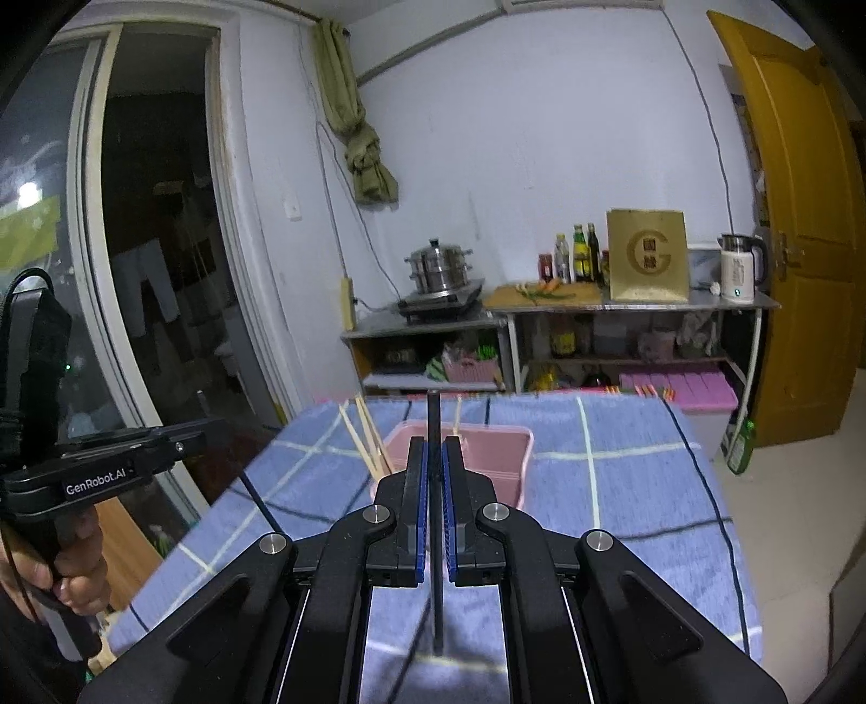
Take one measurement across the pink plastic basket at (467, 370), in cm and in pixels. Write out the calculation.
Actual span ~ 21.8 cm
Edges: (445, 371), (498, 370)
Span in the image = sqrt((498 - 445)**2 + (371 - 370)**2) = 53 px
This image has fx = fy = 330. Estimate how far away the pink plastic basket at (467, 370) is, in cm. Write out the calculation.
Depth = focal length * actual span / span in the image = 330 * 21.8 / 53 = 135.7 cm
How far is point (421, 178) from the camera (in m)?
1.51
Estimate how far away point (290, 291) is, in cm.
121.0
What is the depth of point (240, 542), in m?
0.38
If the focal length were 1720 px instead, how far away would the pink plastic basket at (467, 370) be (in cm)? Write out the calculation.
Depth = focal length * actual span / span in the image = 1720 * 21.8 / 53 = 707.5 cm
